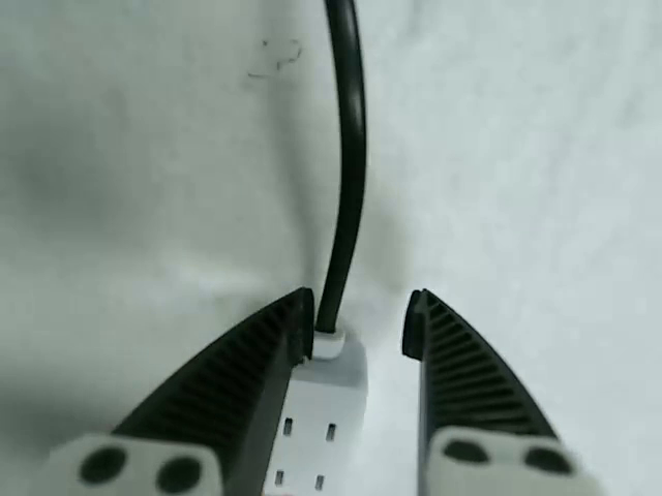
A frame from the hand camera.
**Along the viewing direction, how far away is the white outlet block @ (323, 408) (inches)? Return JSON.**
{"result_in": 5.5}

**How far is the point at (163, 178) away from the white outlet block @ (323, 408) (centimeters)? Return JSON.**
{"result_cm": 8.1}

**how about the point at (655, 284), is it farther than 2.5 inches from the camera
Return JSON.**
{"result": true}

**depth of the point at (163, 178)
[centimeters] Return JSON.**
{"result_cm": 12.7}

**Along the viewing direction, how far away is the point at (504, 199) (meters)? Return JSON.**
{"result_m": 0.128}

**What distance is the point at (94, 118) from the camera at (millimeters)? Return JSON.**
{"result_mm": 120}

